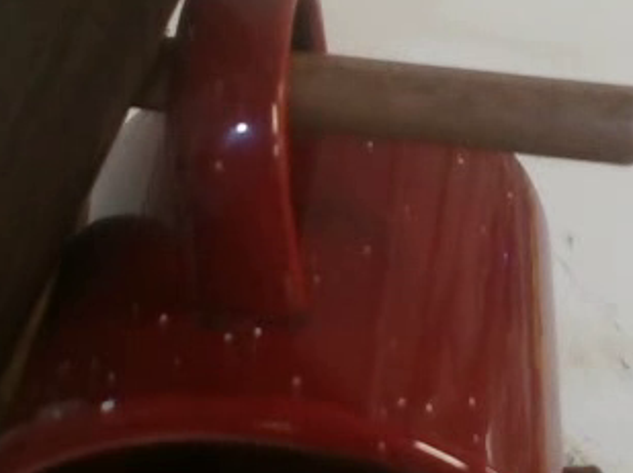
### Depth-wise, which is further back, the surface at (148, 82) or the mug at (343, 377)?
Probably the surface at (148, 82).

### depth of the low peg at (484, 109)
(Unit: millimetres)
Looks like 146mm.

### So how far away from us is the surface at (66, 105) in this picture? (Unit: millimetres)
157mm or so.

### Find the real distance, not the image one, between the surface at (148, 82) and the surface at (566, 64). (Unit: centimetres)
About 30.3cm apart.

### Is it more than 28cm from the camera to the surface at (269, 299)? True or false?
False

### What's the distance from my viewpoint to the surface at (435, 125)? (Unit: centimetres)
Roughly 14.8cm.

